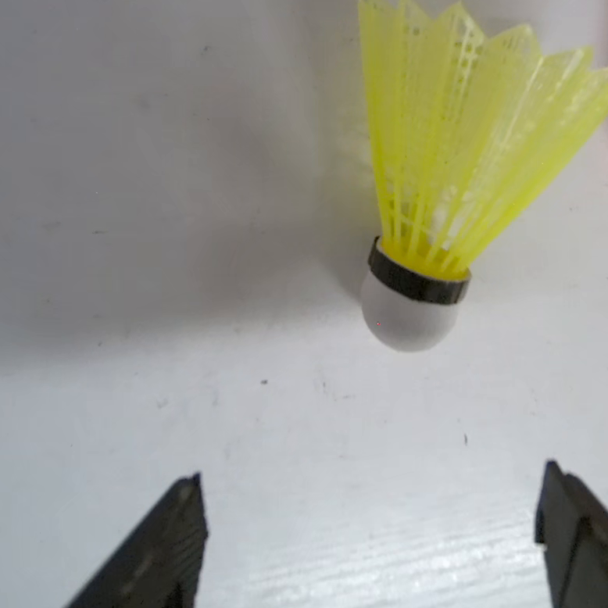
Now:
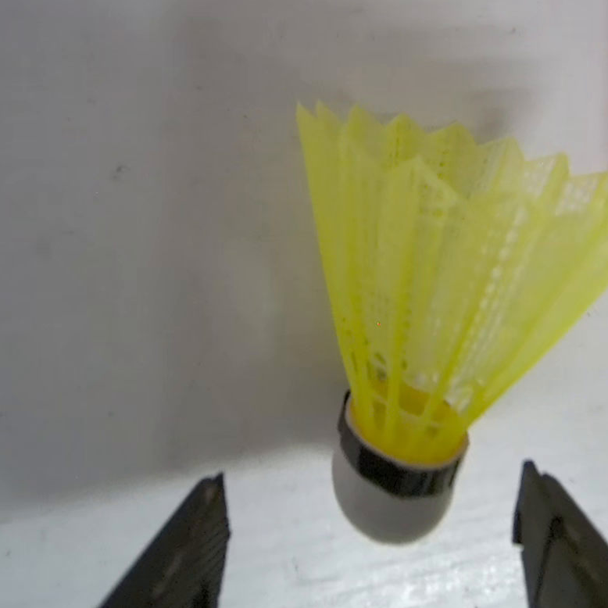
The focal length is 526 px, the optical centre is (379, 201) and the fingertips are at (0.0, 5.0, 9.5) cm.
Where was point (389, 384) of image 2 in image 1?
[416, 207]
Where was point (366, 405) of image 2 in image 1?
[396, 228]
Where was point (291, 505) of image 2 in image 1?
[324, 335]
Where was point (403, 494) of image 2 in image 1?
[422, 300]
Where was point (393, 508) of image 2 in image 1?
[412, 312]
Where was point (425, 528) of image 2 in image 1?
[436, 334]
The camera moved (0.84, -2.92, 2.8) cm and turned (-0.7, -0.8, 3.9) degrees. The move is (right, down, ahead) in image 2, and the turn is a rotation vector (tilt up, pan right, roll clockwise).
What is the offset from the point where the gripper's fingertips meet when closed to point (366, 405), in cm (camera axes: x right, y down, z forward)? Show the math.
Match in image 1: (396, 228)
Lens distortion: small
Without the rotation = (396, 228) rotated by (0.7, 0.8, -3.9) degrees = (405, 220)
Parallax in y = 220 - 405 = -185 px
Pixels from centre = 220 - 201 = 19 px
Depth = (focal length * move down - pixels from centre * move ahead) / parallax = (526 * (-2.92) - 19 * 2.8) / (-185) = (-1535.92 - 53.2) / (-185) = -1589.12 / (-185) = 8.6 cm
Right of the camera ~ -0.2 cm
Down from the camera ~ 3.1 cm
From the fingertips = (right, down, depth) - fingertips = (-0.2, 3.1, 8.6) - (0.0, 5.0, 9.5) = (-0.2, -1.9, -0.9) cm
Between the fingers? no
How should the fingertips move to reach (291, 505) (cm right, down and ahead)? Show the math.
Match in image 1: (324, 335)
Lens distortion: small
Without the rotation = (324, 335) rotated by (0.7, 0.8, -3.9) degrees = (341, 331)
Parallax in y = 331 - 505 = -174 px
Pixels from centre = 331 - 201 = 130 px
Depth = (focal length * move down - pixels from centre * move ahead) / parallax = (526 * (-2.92) - 130 * 2.8) / (-174) = (-1535.92 - 364) / (-174) = -1899.92 / (-174) = 10.9 cm
Right of the camera ~ -1.8 cm
Down from the camera ~ 5.9 cm
From the fingertips = (right, down, depth) - fingertips = (-1.8, 5.9, 10.9) - (0.0, 5.0, 9.5) = (-1.8, 0.9, 1.4) cm
Between the fingers? maybe
